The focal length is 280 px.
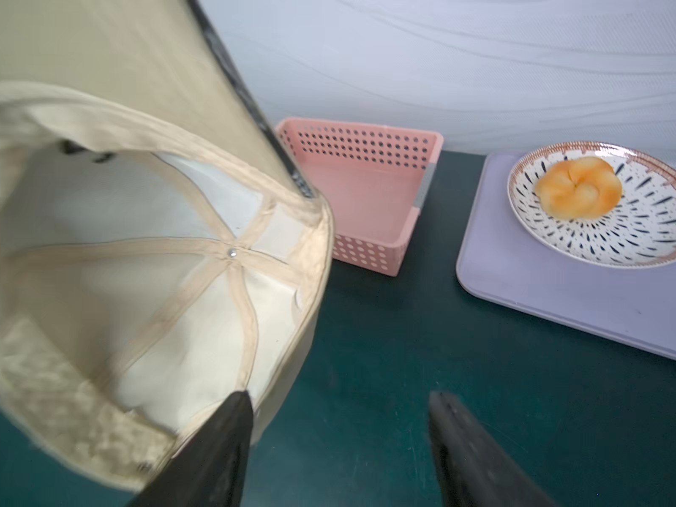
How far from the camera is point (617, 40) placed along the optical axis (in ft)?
1.158

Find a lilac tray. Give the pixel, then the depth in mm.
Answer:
(578,306), 343 mm

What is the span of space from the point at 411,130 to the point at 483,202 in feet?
0.514

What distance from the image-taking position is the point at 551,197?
399 millimetres

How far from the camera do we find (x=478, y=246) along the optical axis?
0.410 meters

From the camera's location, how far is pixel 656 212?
14.66 inches

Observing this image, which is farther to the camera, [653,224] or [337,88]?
[337,88]

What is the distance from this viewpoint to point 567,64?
0.391m

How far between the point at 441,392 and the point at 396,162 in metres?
0.352

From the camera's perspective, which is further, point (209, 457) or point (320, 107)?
point (320, 107)

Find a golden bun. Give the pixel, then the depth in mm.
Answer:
(576,194), 382 mm

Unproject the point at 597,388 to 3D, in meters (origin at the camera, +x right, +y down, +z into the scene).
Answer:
(0.268, 0.130, 0.300)

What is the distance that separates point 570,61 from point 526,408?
423 mm

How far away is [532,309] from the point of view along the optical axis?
350 mm

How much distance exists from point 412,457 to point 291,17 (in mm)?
655

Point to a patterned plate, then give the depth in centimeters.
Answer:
[665,244], 34.9 centimeters

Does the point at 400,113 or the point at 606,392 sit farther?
the point at 400,113

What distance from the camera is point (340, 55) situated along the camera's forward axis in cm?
52.2

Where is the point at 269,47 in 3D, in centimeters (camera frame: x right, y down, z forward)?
(-14.2, -39.6, 57.6)

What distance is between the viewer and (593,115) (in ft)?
1.380
